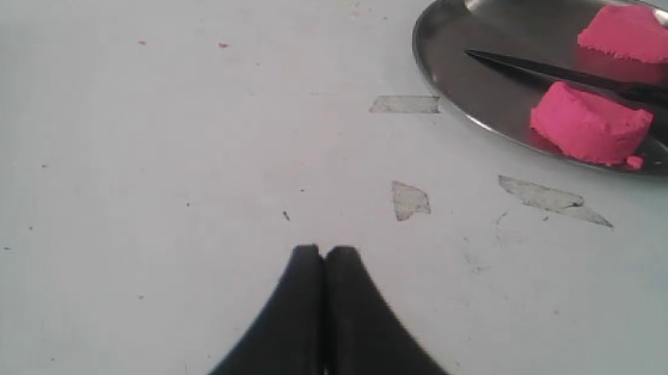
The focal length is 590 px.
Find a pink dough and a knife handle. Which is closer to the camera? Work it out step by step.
Pink dough: at (594, 129), depth ≈ 36.7 cm
Knife handle: at (666, 98), depth ≈ 40.5 cm
Depths: 36.7 < 40.5
Answer: pink dough
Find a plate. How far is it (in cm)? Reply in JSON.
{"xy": [532, 20], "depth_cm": 51.2}
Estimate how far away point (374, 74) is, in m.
0.448
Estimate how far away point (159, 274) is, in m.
0.296
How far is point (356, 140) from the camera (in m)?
0.386
